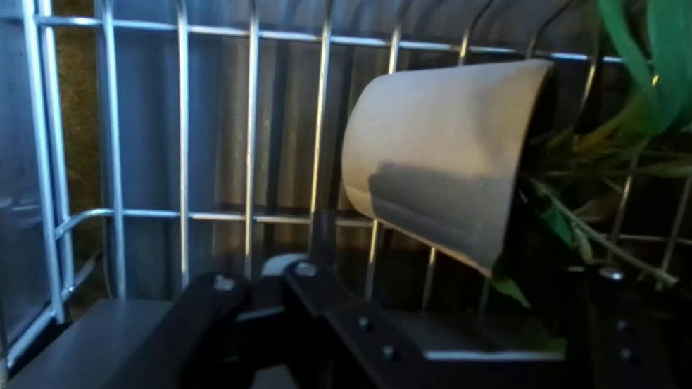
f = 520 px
The spot at pixel column 357, row 200 appears at a camera distance of 22.0 cm.
In camera coordinates, the spot at pixel column 403, row 186 has a depth of 19.1 cm.
From where the picture was taken, the spot at pixel column 536, row 369 is about 9.5 cm away.
The z-distance from the camera to the spot at pixel column 165, row 36 is 22.9 cm.
A straight line from the spot at pixel column 536, row 369 to the spot at pixel column 578, row 60 would be 18.9 cm long.
In camera coordinates, the spot at pixel column 325, row 233 has a depth of 14.7 cm.
The photo places the spot at pixel column 578, row 60 at a depth of 24.2 cm.
The distance between the lens and the spot at pixel column 178, row 1 is 20.4 cm.
